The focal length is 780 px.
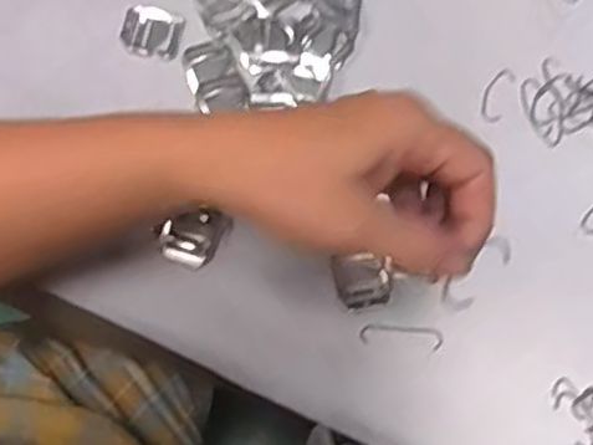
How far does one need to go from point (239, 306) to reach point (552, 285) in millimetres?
175

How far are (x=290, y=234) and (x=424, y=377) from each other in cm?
16.5

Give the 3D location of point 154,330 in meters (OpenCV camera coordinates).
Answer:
(-0.077, 0.059, 0.425)

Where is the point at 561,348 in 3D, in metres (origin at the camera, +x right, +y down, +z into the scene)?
(0.145, 0.069, 0.425)

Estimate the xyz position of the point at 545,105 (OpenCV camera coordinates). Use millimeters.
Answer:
(150, -71, 470)

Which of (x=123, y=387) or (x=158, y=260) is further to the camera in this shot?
(x=123, y=387)

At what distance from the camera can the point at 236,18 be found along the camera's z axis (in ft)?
1.558

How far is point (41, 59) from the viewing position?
465 millimetres

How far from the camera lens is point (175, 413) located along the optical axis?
1.800 ft

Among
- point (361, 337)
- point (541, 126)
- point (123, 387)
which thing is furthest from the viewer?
point (123, 387)

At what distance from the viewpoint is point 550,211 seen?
0.448m

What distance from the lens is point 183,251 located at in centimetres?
43.2

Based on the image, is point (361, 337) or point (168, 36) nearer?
point (361, 337)

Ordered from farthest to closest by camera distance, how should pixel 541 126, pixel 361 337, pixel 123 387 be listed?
pixel 123 387 > pixel 541 126 > pixel 361 337

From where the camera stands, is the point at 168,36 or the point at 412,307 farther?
the point at 168,36

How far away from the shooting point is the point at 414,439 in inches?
16.40

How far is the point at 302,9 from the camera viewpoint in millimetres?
479

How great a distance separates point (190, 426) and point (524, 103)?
0.316m

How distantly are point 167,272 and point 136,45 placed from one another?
0.142m

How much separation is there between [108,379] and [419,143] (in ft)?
1.031

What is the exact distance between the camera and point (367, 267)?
1.407ft

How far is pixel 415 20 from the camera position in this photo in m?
0.484

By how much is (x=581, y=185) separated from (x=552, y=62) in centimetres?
8.0
